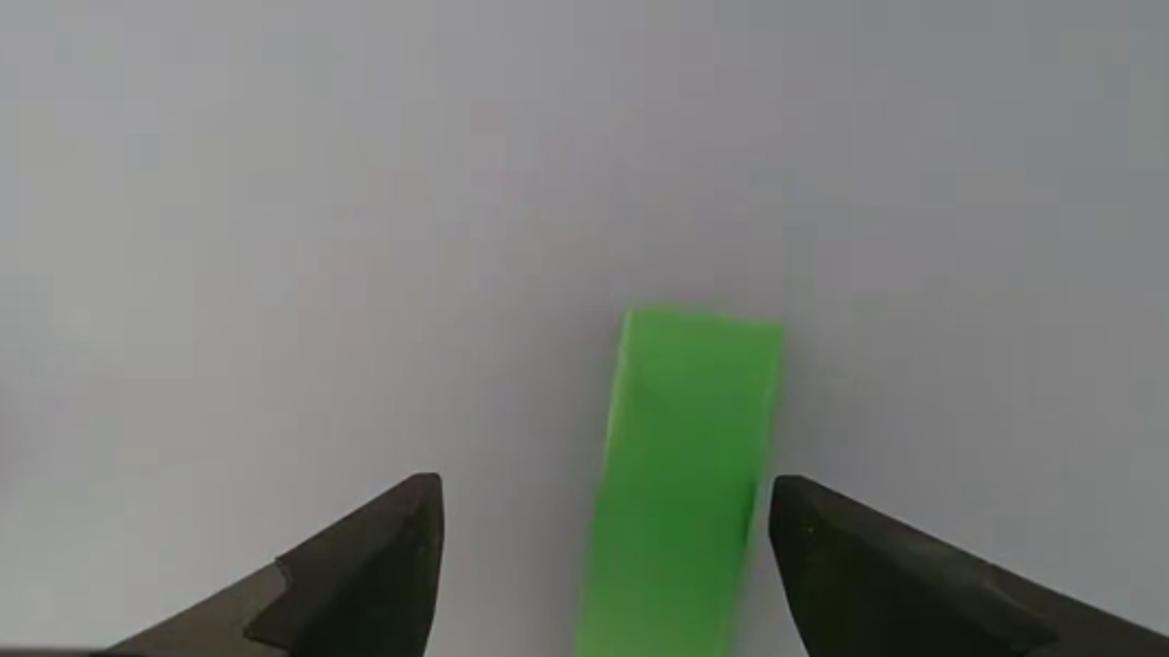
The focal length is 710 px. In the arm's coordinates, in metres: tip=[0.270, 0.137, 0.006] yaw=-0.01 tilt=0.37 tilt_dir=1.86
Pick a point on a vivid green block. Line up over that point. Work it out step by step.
Vivid green block: pixel (671, 527)
Spot straight below the gripper: (610, 515)
Offset right in the image ≈ 0.009 m
Offset up in the image ≈ -0.001 m
Image right, in the arm's axes = (cos(yaw), sin(yaw)) = (cos(-0.01), sin(-0.01)) = (1.000, -0.010)
Image up, in the arm's axes = (-sin(yaw), cos(yaw)) = (0.010, 1.000)
Move = offset right * image right + offset up * image up = 0.009 * (1.000, -0.010) + (-0.001) * (0.010, 1.000) = (0.009, -0.001) m
Target = tip + move = (0.270, 0.137) + (0.009, -0.001) = (0.279, 0.136) m
Distance to move = sqrt(0.009^2 + (-0.001)^2) = 0.009 m
Lined up before moving (within 0.02 m)? 0.009 < 0.02, so yes
